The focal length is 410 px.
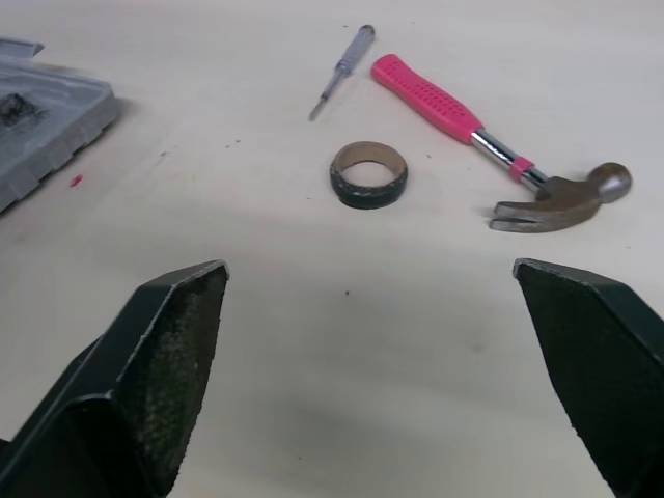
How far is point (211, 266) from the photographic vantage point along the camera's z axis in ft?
0.298

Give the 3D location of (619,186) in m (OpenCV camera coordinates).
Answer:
(0.141, -0.031, 0.198)

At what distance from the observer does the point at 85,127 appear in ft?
0.774

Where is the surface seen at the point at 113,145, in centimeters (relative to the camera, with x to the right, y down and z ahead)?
(-13.1, -6.2, 23.9)

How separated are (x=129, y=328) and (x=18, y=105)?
0.273 metres

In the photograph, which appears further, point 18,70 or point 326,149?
point 18,70

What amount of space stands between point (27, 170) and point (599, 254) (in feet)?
0.932

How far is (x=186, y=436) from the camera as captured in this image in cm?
7.1

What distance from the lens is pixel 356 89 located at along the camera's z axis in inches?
10.77

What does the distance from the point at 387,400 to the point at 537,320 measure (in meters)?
0.064

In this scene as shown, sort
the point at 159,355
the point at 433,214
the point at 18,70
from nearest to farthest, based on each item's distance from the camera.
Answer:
the point at 159,355, the point at 433,214, the point at 18,70

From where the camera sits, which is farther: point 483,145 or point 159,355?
point 483,145

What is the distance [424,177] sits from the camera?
21.7 centimetres

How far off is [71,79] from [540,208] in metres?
0.296

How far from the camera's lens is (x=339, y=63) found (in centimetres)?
29.1

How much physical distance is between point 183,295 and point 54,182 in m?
0.197

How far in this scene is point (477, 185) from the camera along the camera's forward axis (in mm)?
212

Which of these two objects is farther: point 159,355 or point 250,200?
point 250,200

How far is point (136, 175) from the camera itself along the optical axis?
8.75 inches

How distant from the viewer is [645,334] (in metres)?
0.061

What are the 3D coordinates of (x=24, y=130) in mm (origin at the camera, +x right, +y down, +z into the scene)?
(-185, -71, 240)

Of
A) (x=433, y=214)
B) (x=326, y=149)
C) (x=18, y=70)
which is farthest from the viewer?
(x=18, y=70)

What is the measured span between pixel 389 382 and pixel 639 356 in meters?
0.090
